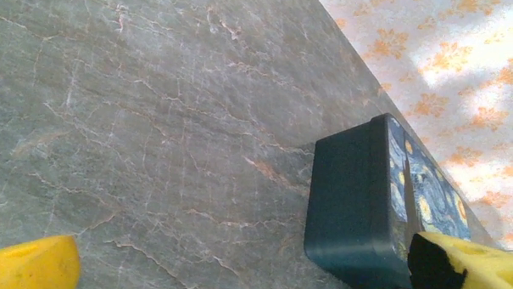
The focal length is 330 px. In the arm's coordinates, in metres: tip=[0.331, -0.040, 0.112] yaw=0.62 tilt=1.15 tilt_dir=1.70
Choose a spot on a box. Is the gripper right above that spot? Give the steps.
Box: at (352, 212)
Going straight down, the gripper lands at: (91, 272)
Gap right in the picture ≈ 0.171 m
Gap up in the picture ≈ 0.048 m
Picture right, in the arm's axes = (cos(yaw), sin(yaw)) = (cos(0.62), sin(0.62)) = (0.814, 0.581)
Picture up, in the arm's axes = (-sin(yaw), cos(yaw)) = (-0.581, 0.814)
Move = gap right × picture right + gap up × picture up = 0.171 × (0.814, 0.581) + 0.048 × (-0.581, 0.814) = (0.111, 0.138) m
Target = tip + move = (0.331, -0.040) + (0.111, 0.138) = (0.442, 0.098) m
Length of the move = √(0.111² + 0.138²) = 0.177 m
Lined up (within 0.02 m)? 0.177 ≥ 0.02, so no
